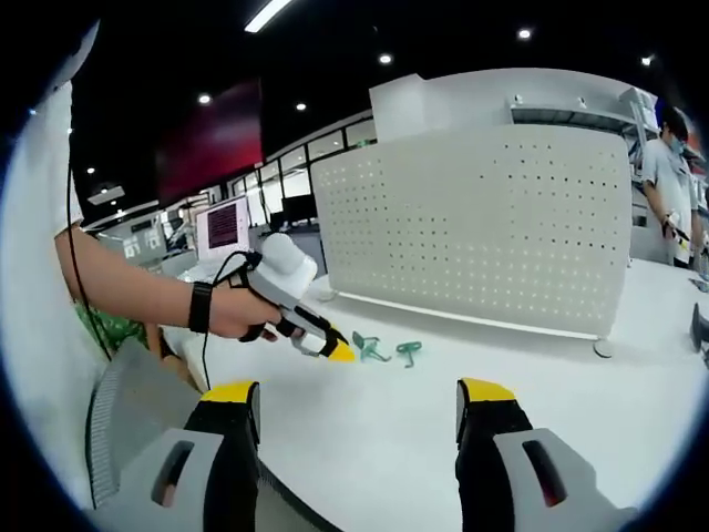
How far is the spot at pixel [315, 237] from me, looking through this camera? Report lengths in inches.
91.4 inches.

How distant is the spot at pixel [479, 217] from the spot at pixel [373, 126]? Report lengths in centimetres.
377.1 centimetres.

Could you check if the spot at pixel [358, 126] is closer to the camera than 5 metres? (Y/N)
Y.

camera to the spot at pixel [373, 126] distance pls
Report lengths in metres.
3.325 metres.

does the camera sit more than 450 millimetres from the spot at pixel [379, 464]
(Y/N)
N.

